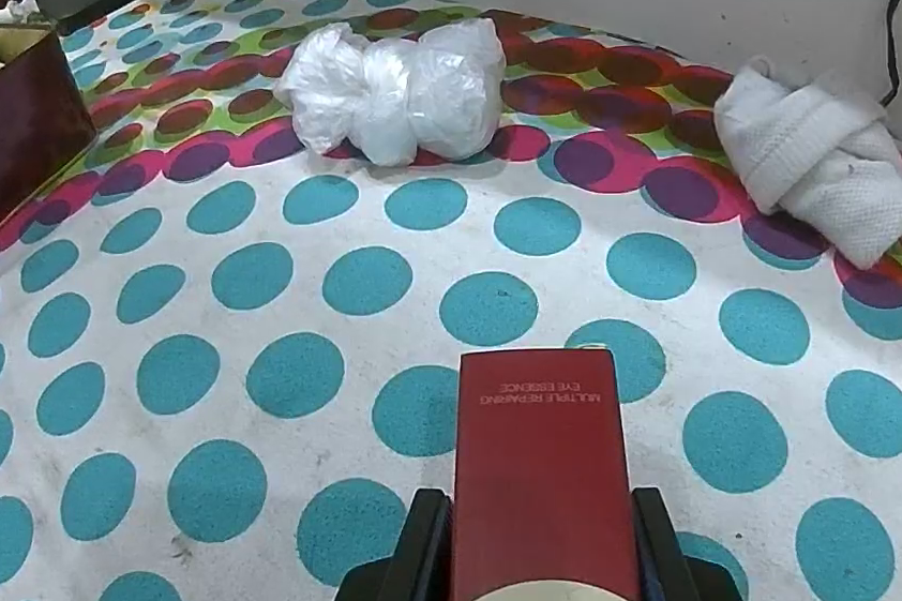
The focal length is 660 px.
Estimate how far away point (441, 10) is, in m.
0.279
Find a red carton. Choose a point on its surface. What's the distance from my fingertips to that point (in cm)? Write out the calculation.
Where the fingertips would meet: at (541, 526), depth ≈ 12.9 cm
Red carton: at (546, 561), depth ≈ 9.5 cm
Forward = object depth - fingertip depth = 9.5 - 12.9 = -3.4 cm
Right of the fingertips ≈ 0.1 cm
Down from the fingertips ≈ -0.4 cm
Straight-line distance = √(forward² + right² + down²) = √((-3.4)² + 0.1² + (-0.4)²) = 3.4 cm
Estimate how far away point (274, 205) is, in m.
0.190
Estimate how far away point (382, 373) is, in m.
0.150
